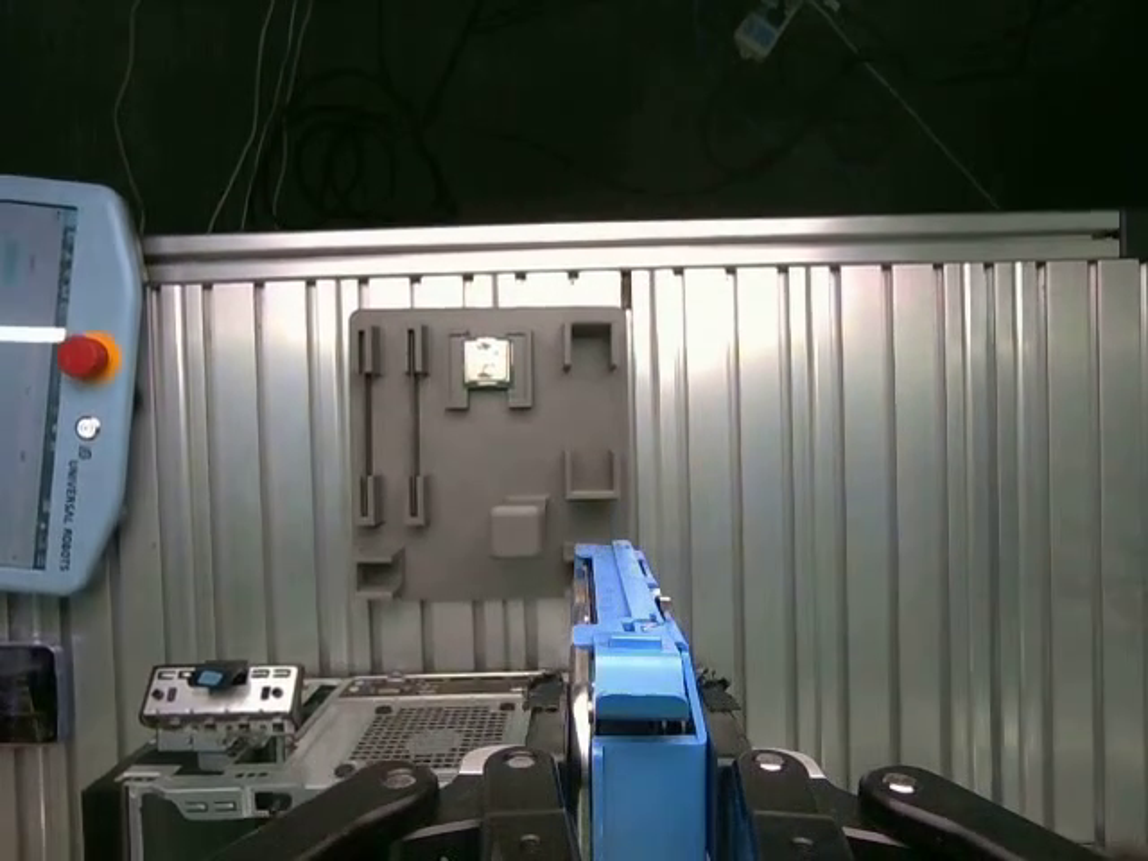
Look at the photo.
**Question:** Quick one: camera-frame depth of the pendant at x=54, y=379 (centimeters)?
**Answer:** 50.1 cm

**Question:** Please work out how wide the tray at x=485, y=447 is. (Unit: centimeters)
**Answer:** 20.3 cm

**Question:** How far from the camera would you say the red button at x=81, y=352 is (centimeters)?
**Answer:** 47.8 cm

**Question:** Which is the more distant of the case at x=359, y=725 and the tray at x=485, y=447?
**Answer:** the tray

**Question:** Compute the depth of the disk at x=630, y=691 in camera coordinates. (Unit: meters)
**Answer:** 0.132 m

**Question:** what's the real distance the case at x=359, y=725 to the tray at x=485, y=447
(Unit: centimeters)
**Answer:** 20.6 cm

